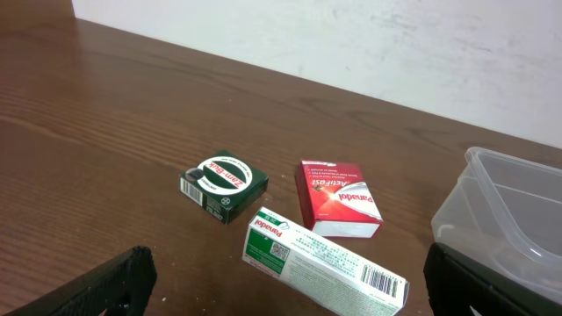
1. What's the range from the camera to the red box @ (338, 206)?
About 0.281 m.
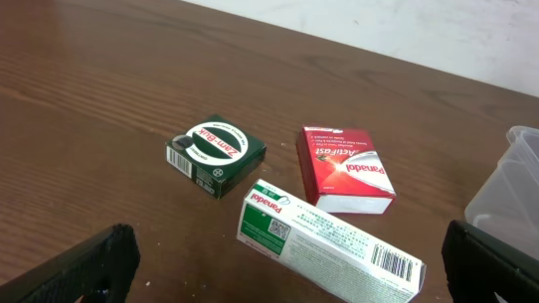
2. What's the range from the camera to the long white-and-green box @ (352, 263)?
About 0.200 m.
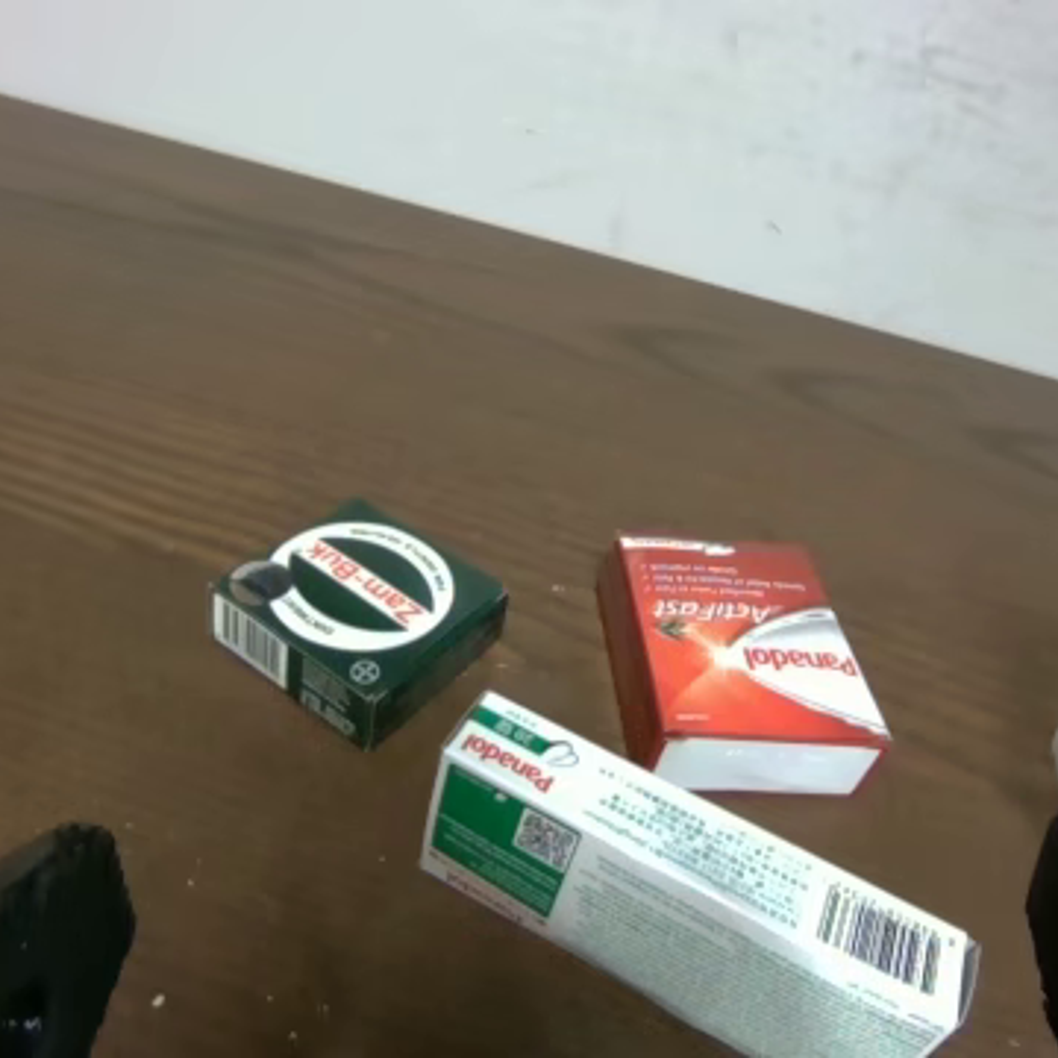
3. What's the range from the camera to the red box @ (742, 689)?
About 0.282 m.
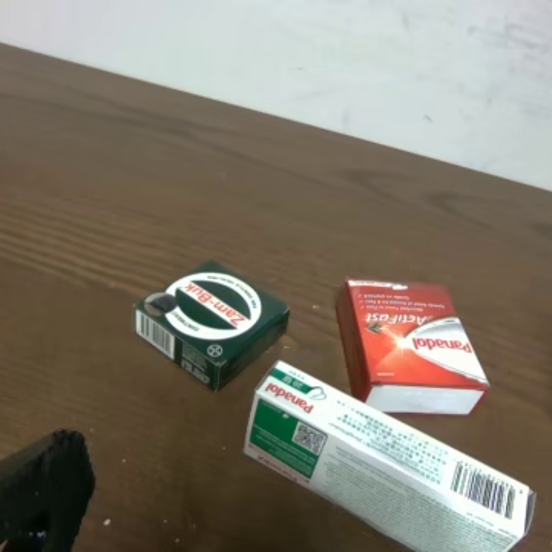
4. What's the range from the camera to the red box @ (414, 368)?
About 0.277 m.
